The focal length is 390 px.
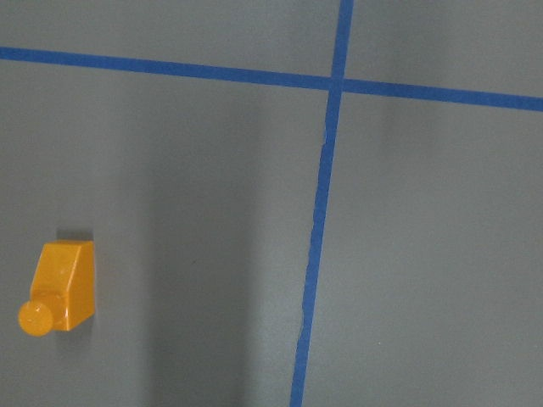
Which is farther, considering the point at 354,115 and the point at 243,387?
the point at 243,387

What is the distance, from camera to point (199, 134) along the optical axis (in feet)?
1.023

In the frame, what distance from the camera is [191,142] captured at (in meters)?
0.313

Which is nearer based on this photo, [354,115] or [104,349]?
[354,115]

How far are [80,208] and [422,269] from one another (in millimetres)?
282

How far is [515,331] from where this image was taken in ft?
1.020

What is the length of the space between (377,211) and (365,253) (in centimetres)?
3.5

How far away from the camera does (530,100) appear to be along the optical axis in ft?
0.961

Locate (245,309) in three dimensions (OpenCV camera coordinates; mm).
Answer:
(-22, 89, 323)

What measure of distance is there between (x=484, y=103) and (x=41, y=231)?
367mm

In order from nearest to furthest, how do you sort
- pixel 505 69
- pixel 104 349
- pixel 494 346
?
pixel 505 69, pixel 494 346, pixel 104 349

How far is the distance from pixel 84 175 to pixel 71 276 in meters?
0.082

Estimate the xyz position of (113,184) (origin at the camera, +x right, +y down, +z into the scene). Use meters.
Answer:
(-0.130, -0.015, 0.320)

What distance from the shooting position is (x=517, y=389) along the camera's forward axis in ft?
1.034

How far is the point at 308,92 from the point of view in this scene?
0.995ft

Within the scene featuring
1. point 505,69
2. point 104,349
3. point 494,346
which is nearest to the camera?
point 505,69

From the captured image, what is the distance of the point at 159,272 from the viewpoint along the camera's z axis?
0.325 m

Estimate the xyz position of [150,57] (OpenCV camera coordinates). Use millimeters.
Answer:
(-96, -114, 308)

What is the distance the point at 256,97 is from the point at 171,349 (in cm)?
22.0

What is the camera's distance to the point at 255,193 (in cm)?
31.3

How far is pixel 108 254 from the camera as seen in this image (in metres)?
0.326

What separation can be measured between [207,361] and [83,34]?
28.4 centimetres

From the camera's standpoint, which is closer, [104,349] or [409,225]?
[409,225]
